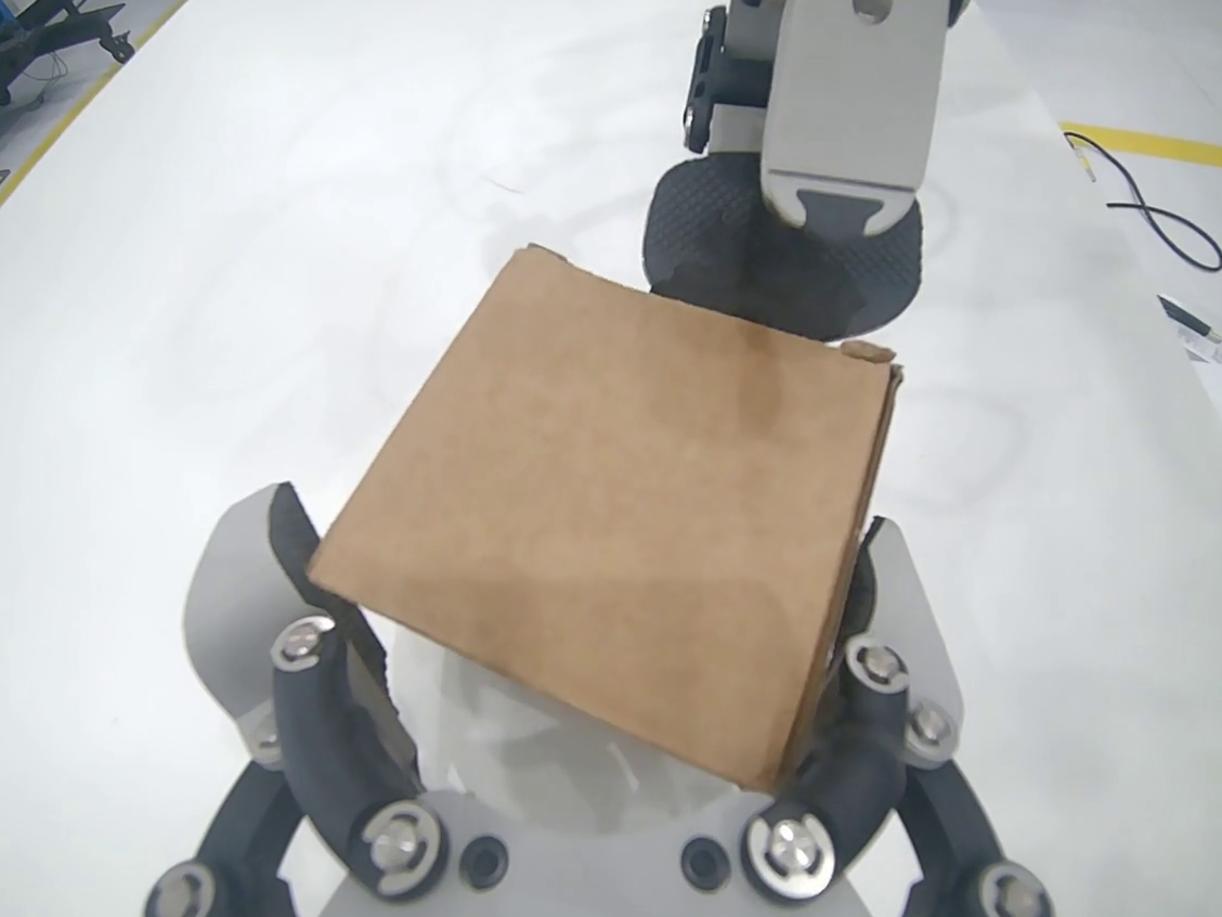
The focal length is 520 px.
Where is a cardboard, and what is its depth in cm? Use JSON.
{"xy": [674, 427], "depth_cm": 9.8}
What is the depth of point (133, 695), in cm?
14.9
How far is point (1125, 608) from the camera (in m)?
0.16
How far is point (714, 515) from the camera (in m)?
0.09
